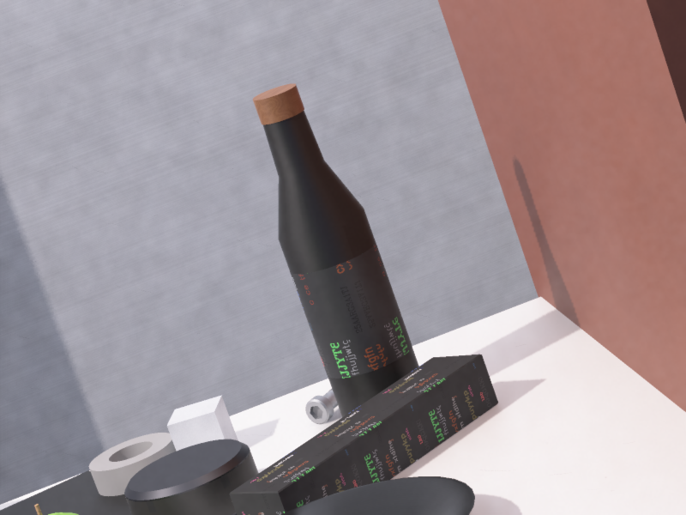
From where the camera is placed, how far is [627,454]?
5.294 ft

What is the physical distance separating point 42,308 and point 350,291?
233.8 centimetres

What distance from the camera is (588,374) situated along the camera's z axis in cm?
178.6

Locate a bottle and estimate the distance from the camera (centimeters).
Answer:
(333,260), 179.7 centimeters

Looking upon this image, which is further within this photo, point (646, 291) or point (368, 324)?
point (368, 324)

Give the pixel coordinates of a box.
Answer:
(375, 437)

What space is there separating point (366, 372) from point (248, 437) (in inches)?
5.35

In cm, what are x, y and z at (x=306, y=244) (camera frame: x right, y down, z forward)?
(-2.4, -0.9, 179.6)

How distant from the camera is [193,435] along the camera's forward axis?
6.160 feet

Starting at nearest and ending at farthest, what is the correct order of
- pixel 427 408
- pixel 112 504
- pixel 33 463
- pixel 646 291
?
1. pixel 646 291
2. pixel 427 408
3. pixel 112 504
4. pixel 33 463

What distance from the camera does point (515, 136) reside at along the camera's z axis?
1.861m

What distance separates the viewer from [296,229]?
1.798 metres

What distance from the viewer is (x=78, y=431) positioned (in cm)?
413.8

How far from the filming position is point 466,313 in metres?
4.224

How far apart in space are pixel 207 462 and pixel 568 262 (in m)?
0.281

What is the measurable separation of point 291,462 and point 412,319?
99.00 inches

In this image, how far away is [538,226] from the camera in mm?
1903

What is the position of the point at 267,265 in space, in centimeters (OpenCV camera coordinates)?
(-11.4, 1.2, 415.1)

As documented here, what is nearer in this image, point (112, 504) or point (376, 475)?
point (376, 475)
